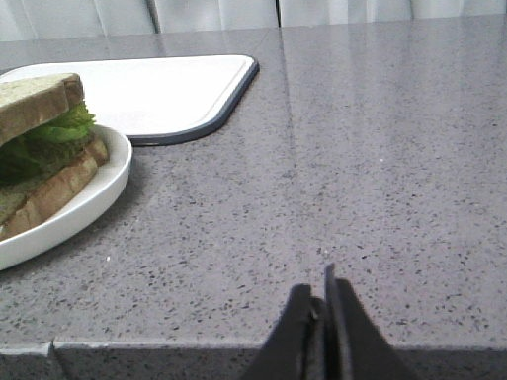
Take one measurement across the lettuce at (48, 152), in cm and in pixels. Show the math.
True size ~ 2.7 cm
Edge pixels: (35, 128), (57, 169)
Apparent size = sqrt((57 - 35)**2 + (169 - 128)**2) = 47 px
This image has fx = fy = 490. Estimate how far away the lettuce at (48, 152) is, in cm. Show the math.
Depth = focal length * true size / apparent size = 490 * 2.7 / 47 = 28.1 cm
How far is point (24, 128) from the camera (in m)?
0.276
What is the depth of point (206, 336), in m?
0.207
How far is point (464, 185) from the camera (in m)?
0.300
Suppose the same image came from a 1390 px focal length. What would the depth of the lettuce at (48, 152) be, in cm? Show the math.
Depth = focal length * true size / apparent size = 1390 * 2.7 / 47 = 79.9 cm
